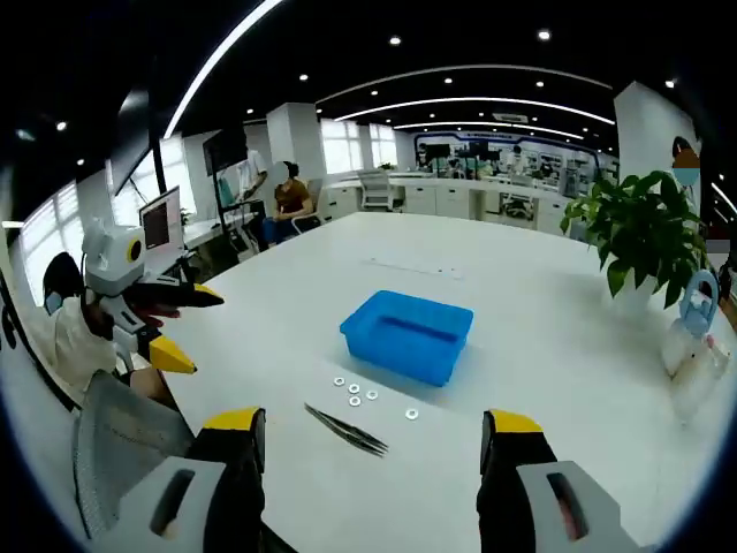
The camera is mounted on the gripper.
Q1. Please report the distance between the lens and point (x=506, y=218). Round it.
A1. Close to 382 cm.

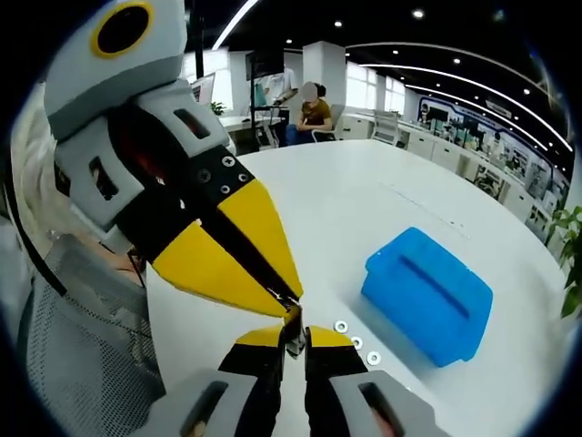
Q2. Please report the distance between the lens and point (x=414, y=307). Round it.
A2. Close to 15 cm.

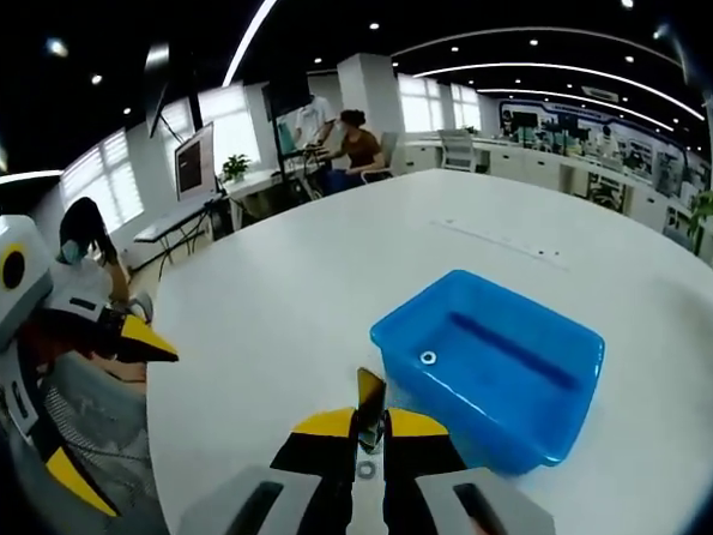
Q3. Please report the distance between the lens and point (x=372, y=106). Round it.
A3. Close to 359 cm.

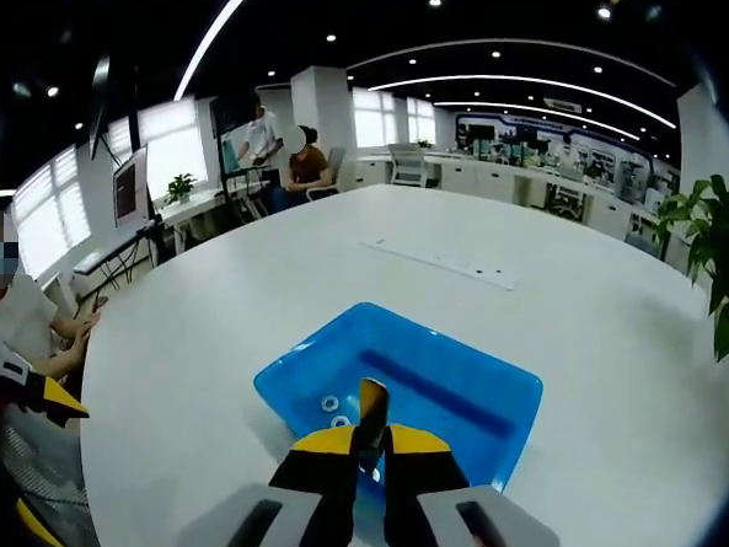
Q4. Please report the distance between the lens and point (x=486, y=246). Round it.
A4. Close to 46 cm.

